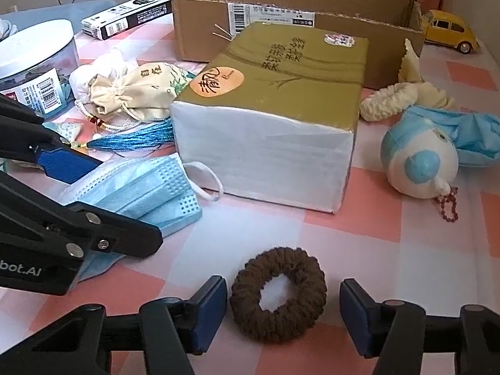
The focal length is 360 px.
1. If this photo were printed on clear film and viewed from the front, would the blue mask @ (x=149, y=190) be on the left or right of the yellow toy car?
left
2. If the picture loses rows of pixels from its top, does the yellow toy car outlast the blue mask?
no
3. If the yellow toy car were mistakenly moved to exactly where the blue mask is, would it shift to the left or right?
left
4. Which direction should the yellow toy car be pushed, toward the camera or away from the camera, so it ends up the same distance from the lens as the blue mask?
toward the camera
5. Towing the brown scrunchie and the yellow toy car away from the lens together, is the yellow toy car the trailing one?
no
